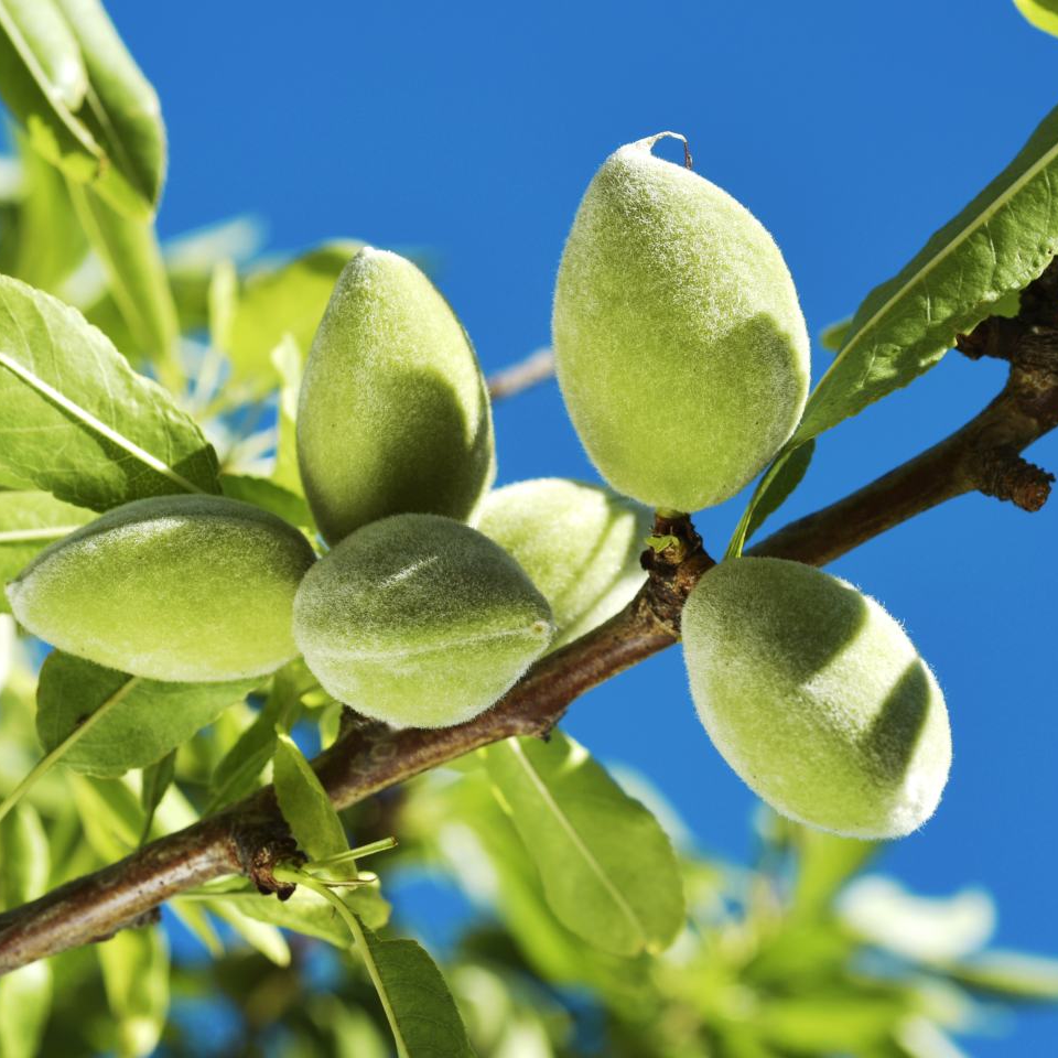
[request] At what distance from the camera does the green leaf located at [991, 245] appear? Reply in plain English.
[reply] Along the camera's viewing axis, the green leaf located at [991, 245] is 222 mm out.
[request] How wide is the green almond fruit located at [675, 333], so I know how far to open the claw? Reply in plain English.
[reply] To grasp the green almond fruit located at [675, 333], the gripper must open about 23 mm.
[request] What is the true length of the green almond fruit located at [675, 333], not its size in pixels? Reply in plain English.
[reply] The true length of the green almond fruit located at [675, 333], not its pixel size, is 35 mm.
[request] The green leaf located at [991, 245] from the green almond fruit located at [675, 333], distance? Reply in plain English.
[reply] The green leaf located at [991, 245] and the green almond fruit located at [675, 333] are 34 mm apart.
